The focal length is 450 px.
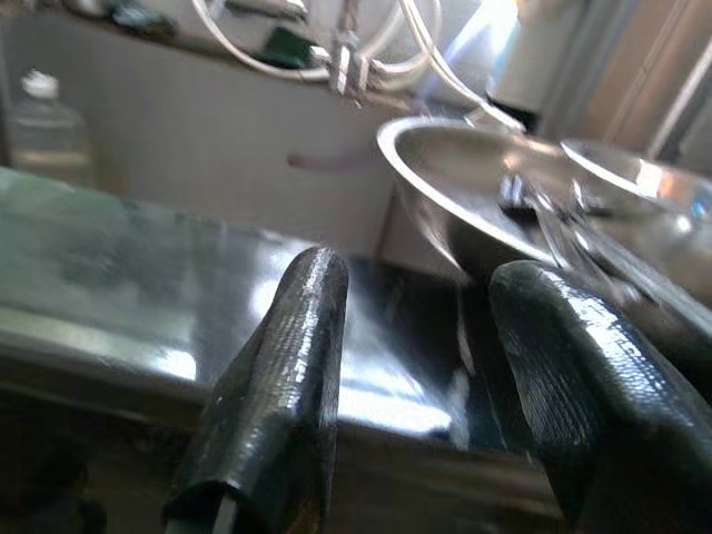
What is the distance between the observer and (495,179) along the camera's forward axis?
9.82 inches

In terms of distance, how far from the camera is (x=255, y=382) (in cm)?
6.0

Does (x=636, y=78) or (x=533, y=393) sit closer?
(x=533, y=393)

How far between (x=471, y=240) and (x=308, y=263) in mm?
79

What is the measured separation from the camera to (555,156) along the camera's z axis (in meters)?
0.258

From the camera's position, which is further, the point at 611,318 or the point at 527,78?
the point at 527,78

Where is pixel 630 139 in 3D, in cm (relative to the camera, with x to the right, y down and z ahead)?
(22.2, -9.6, 35.7)

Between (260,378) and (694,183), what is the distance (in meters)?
0.262

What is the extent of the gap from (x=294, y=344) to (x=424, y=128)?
18.2 centimetres

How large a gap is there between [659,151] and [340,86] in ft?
0.916

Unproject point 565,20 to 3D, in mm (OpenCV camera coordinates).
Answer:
(196, -221, 413)

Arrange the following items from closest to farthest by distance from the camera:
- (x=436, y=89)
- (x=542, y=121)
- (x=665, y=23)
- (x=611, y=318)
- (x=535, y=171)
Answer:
1. (x=611, y=318)
2. (x=535, y=171)
3. (x=665, y=23)
4. (x=542, y=121)
5. (x=436, y=89)

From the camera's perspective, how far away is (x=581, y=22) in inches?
14.39

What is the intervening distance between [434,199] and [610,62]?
293 millimetres

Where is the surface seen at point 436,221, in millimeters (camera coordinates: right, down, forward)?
(28, -13, 155)

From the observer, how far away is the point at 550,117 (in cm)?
38.2

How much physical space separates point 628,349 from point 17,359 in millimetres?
149

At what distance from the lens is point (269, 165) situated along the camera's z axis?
575mm

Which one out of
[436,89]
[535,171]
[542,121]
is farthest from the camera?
[436,89]

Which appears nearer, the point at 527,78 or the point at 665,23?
the point at 665,23

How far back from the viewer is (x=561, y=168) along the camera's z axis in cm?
25.3

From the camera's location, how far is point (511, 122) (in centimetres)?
39.6

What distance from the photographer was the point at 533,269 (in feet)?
0.280
